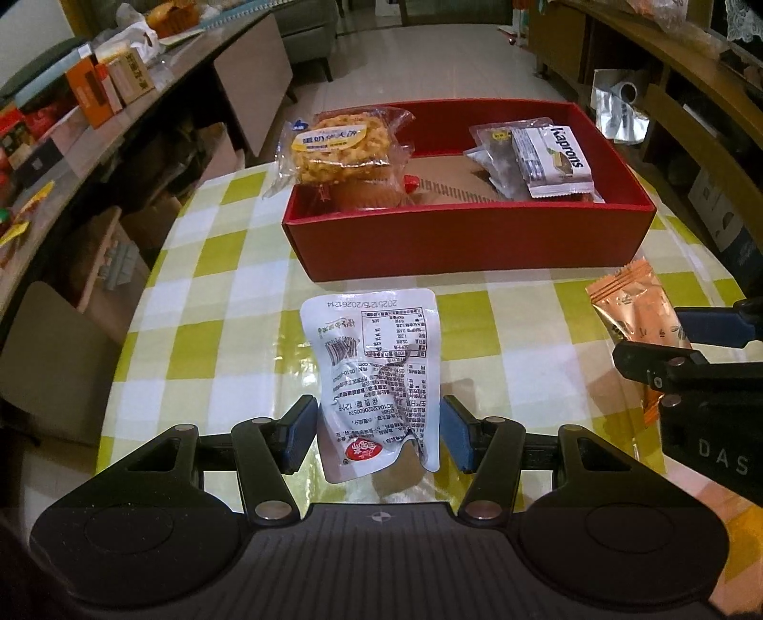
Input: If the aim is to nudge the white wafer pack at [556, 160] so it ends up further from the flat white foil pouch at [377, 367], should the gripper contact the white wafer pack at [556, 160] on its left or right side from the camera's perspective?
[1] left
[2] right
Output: [1] left
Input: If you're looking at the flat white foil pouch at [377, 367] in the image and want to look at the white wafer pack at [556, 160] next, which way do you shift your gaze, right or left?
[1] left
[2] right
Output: [2] right
